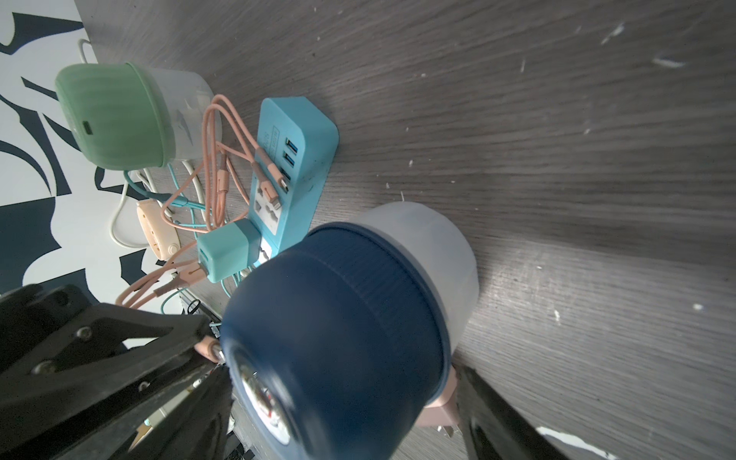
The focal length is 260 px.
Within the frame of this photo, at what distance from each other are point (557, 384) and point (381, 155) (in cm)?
15.4

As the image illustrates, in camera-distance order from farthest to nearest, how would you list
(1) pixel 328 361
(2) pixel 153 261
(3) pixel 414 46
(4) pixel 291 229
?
(2) pixel 153 261 > (4) pixel 291 229 > (3) pixel 414 46 > (1) pixel 328 361

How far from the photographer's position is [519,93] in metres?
0.109

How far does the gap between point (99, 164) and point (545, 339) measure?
0.354m

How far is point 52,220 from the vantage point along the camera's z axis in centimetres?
57.4

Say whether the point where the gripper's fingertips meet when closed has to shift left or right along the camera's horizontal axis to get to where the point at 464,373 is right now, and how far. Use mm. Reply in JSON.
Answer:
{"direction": "right", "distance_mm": 35}

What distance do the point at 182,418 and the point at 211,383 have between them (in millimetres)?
13

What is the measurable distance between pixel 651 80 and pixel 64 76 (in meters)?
0.359

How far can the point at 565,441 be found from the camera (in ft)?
0.470

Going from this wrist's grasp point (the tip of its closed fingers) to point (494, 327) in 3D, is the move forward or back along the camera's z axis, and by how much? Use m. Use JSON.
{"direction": "forward", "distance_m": 0.055}

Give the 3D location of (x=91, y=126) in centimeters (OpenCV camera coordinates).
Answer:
(-21.1, -7.9, 20.6)

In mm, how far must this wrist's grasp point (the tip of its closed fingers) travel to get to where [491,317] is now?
96

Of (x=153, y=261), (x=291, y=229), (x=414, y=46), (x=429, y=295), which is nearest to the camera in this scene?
(x=429, y=295)

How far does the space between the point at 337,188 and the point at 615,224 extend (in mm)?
155

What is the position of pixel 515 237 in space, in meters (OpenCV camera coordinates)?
(0.080, 0.002, 0.128)

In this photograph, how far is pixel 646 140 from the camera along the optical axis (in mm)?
90

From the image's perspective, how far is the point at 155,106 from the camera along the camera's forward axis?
22.8cm

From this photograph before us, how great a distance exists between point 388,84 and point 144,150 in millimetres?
225

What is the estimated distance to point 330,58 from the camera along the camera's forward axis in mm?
166

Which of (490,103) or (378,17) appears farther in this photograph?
(378,17)

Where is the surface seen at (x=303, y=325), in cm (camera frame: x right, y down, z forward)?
(-1.7, 2.9, 8.5)

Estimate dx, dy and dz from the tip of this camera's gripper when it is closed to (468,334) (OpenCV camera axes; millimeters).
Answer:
(72, 10, 68)

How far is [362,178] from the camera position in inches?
7.12

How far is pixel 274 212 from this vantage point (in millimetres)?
206

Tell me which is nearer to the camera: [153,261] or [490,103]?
[490,103]

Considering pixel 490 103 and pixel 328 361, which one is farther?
pixel 490 103

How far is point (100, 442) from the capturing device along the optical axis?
0.377 feet
